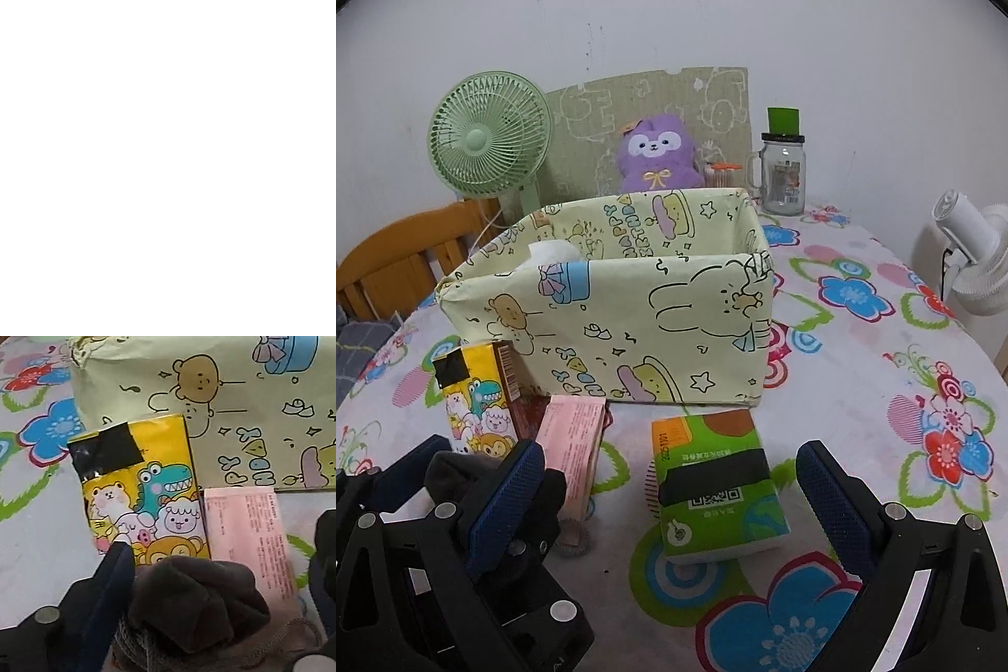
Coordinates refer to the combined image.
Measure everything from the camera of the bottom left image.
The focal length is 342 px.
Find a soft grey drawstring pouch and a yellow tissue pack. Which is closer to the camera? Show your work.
Soft grey drawstring pouch: at (194, 601), depth: about 9.5 cm
Yellow tissue pack: at (144, 485), depth: about 13.7 cm
Depths: 9.5 < 13.7
Closer: soft grey drawstring pouch
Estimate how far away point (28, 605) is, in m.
0.14
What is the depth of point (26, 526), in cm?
18.1
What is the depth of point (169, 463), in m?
0.14
